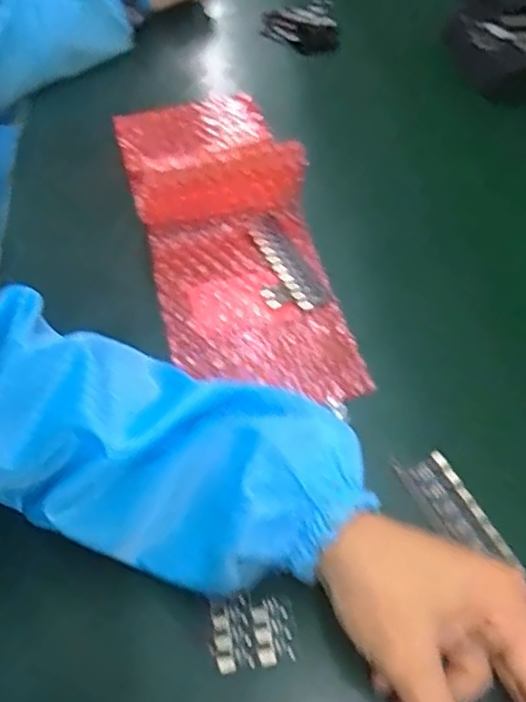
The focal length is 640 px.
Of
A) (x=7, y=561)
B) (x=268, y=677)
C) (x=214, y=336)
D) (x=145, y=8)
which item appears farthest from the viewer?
(x=145, y=8)

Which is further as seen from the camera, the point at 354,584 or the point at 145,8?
the point at 145,8

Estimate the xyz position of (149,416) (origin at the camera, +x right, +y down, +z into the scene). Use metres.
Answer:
(-0.054, 0.032, 0.307)

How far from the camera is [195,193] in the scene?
475mm

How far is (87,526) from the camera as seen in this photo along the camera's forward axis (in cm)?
30.9

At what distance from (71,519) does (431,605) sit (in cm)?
17.2

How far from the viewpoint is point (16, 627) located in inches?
12.62

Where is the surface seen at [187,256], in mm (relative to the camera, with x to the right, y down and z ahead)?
(-57, -70, 483)

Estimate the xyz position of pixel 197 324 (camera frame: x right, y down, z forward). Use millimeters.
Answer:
(-44, -18, 440)

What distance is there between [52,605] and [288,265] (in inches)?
10.71

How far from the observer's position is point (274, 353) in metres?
0.422

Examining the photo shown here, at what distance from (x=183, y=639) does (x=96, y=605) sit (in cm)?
5.2

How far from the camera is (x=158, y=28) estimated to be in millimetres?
714

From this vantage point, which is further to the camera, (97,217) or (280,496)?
(97,217)

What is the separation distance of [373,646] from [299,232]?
318mm

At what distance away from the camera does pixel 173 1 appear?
2.490ft

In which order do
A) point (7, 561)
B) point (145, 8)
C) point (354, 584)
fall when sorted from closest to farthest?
point (354, 584) < point (7, 561) < point (145, 8)

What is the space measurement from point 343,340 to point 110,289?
0.597ft

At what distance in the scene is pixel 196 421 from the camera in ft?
0.979

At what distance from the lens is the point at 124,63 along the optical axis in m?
0.679

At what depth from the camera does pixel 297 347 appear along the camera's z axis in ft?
1.393

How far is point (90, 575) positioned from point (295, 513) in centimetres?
13.6

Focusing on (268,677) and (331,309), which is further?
(331,309)
